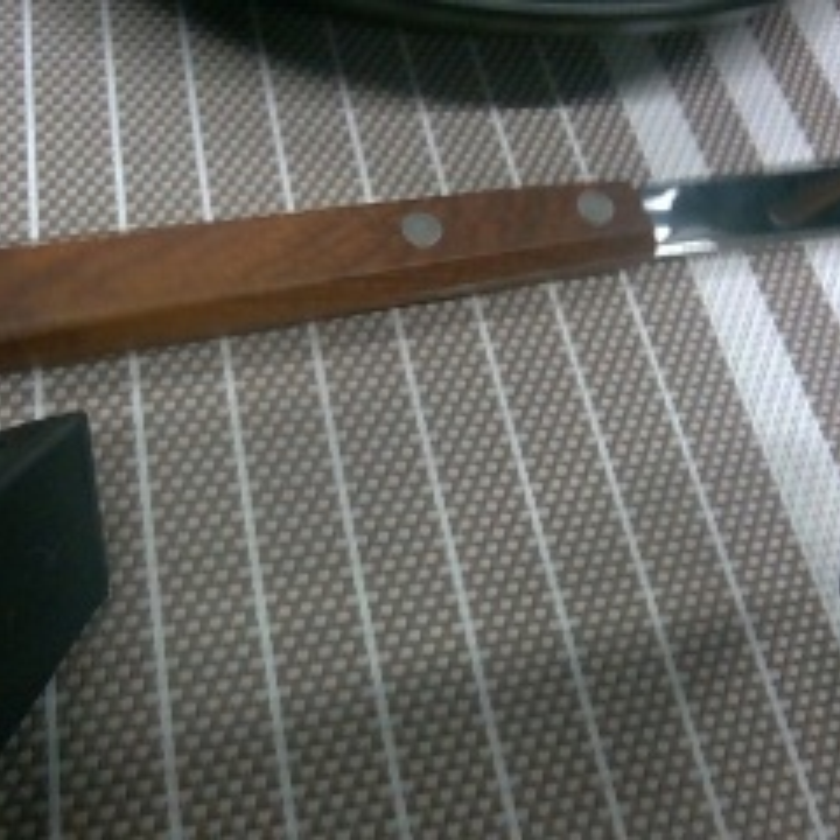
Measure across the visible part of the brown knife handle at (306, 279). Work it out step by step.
Physical size ≈ 1.4 cm
Opposite edges: (299, 215), (311, 316)
Size in pixels = √((311 − 299)² + (316 − 215)²) = 102 px
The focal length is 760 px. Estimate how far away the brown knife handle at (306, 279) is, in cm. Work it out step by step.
Distance = focal length × physical size / size in pixels = 760 × 1.4 / 102 = 10.4 cm
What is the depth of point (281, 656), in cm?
9.5
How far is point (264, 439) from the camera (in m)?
0.106
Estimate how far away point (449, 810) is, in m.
0.090
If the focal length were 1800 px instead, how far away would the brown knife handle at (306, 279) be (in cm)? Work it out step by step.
Distance = focal length × physical size / size in pixels = 1800 × 1.4 / 102 = 24.7 cm
